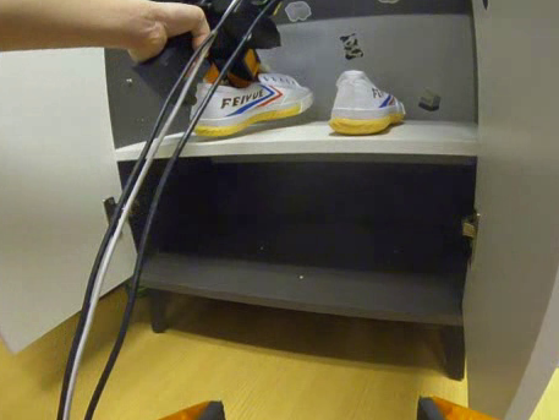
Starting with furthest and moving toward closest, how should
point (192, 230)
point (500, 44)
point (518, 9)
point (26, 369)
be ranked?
1. point (192, 230)
2. point (26, 369)
3. point (500, 44)
4. point (518, 9)

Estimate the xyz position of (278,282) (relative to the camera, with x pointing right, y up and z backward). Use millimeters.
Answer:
(-2, -106, -498)

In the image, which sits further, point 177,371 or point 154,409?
point 177,371

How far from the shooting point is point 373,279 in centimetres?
47.8

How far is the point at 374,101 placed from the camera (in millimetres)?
385

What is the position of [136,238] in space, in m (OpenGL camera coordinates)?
(-0.215, -0.045, -0.556)

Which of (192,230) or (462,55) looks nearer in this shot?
(462,55)

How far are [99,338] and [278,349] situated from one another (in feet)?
1.052

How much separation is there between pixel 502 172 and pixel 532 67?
0.343ft

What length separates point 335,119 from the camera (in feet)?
1.283

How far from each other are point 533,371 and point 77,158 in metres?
0.510

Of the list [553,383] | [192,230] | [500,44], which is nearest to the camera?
[500,44]

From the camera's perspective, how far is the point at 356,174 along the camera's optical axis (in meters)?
0.675

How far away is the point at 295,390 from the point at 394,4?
2.206 feet

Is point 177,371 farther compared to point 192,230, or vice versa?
point 192,230

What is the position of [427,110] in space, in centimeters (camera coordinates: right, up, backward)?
(23.6, 18.7, -58.4)

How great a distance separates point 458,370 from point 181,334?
1.405 ft

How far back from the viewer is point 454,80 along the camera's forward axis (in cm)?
54.9

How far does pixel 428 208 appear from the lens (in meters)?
0.640

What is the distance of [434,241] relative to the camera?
0.572 m

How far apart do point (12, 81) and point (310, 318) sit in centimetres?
57.2

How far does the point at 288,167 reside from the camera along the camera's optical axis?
0.720 m

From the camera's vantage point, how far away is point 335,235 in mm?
637
